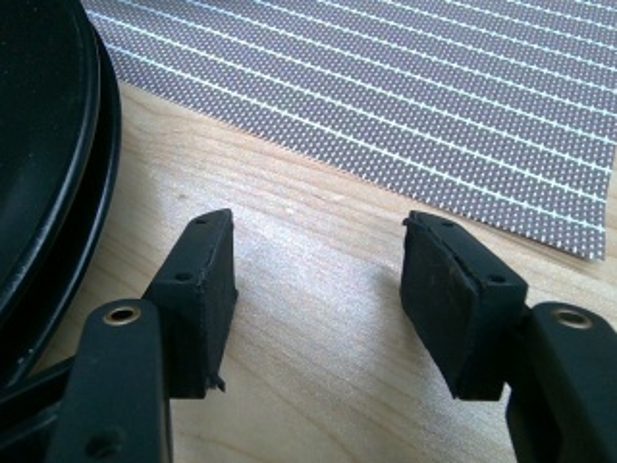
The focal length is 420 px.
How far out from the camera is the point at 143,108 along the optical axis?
14.0 cm

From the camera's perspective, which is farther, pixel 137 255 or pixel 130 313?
pixel 137 255

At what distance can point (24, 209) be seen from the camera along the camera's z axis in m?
0.085

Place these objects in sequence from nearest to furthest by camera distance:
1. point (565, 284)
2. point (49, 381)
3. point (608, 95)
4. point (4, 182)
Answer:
point (49, 381) → point (4, 182) → point (565, 284) → point (608, 95)

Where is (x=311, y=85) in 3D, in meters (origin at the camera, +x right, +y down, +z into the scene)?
(0.001, -0.052, 0.148)

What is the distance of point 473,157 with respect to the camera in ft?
0.444

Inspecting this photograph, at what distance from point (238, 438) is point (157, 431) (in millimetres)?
53

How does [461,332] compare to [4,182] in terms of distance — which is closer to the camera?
[461,332]

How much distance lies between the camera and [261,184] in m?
0.127

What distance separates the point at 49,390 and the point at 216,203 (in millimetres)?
72

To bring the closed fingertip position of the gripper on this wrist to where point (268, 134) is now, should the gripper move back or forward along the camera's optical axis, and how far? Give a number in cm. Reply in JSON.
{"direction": "forward", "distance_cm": 2.4}

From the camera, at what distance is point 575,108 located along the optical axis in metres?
0.148

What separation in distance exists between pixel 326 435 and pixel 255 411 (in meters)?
0.017

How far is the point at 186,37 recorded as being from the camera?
15.9 centimetres

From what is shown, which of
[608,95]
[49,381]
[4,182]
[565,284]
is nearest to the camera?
[49,381]

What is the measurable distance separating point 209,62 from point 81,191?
8.4 cm

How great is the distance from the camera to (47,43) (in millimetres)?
108

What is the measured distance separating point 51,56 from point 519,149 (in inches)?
5.52

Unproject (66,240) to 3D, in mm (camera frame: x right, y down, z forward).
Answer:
(-50, 2, 83)

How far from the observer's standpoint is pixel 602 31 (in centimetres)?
17.0

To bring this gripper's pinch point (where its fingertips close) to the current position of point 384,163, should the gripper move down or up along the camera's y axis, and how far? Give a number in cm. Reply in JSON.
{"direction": "up", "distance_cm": 2.8}

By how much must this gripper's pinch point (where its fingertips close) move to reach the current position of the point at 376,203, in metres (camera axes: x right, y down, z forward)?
(0.018, -0.015, 0.012)

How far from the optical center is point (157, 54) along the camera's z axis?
15.3 centimetres

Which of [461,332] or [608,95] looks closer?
[461,332]

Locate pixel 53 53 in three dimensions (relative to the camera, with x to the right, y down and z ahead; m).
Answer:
(-0.067, -0.047, 0.105)

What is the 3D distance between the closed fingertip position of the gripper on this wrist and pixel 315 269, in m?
0.004

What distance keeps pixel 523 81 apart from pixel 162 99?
12.8 centimetres
